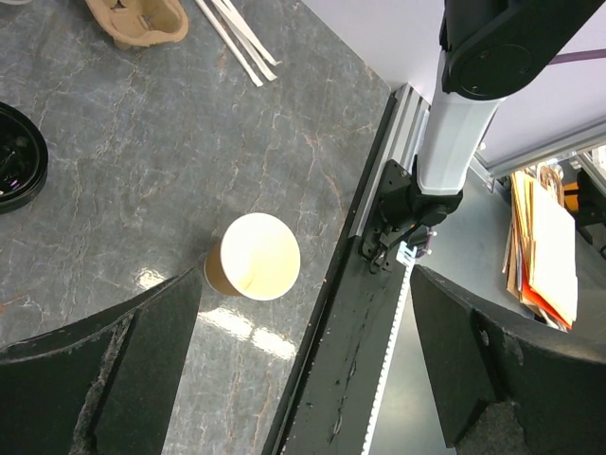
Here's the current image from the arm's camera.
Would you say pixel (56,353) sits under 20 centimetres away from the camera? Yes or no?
yes

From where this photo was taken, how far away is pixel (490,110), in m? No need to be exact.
0.33 metres

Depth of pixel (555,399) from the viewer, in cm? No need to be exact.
6 centimetres

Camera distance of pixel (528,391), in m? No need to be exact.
0.07 metres

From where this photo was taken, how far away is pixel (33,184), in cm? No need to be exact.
31 centimetres

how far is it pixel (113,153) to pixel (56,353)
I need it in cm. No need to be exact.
39 centimetres

